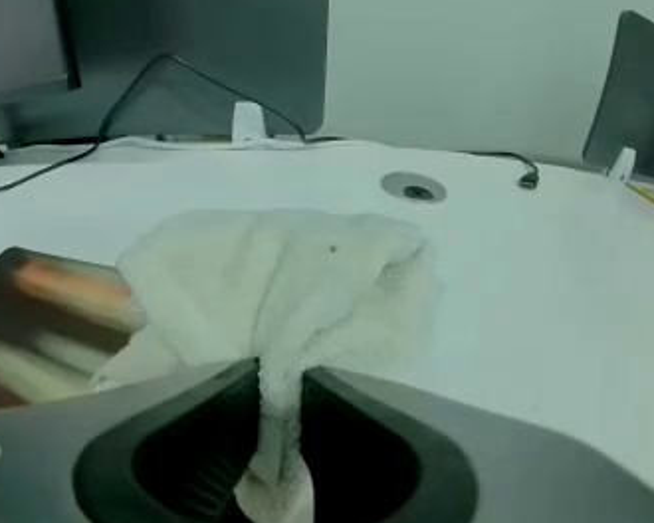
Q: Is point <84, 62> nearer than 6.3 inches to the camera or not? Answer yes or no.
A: no
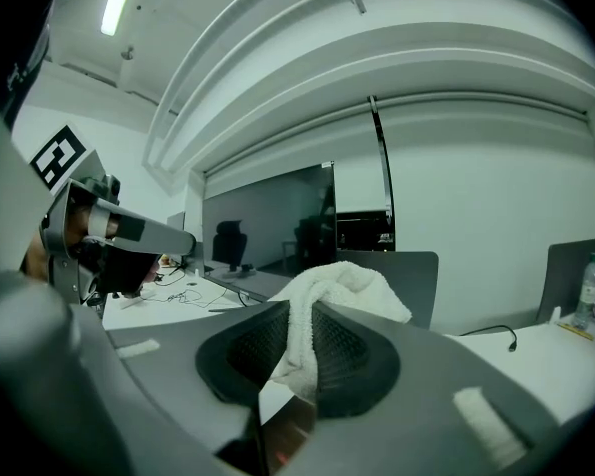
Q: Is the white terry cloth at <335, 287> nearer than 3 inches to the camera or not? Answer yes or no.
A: no
